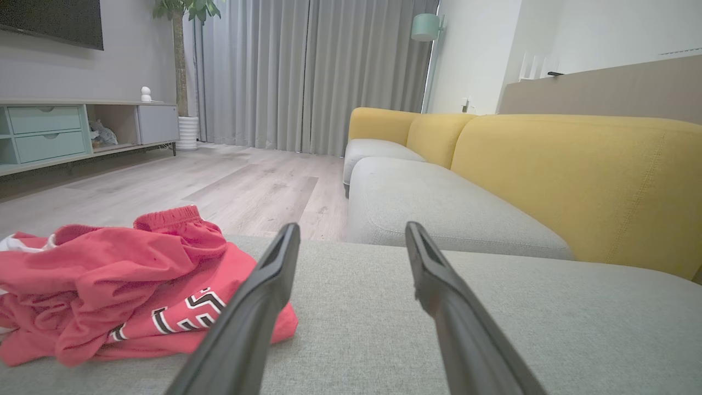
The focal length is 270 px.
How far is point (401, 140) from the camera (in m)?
2.793
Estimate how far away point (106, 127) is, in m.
2.077
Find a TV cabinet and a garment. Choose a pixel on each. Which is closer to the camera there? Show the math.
TV cabinet: pixel (66, 131), depth: about 151.5 cm
Garment: pixel (120, 286), depth: about 20.4 cm
Compare the depths: 20.4 < 151.5
Answer: garment
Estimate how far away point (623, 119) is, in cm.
69.6
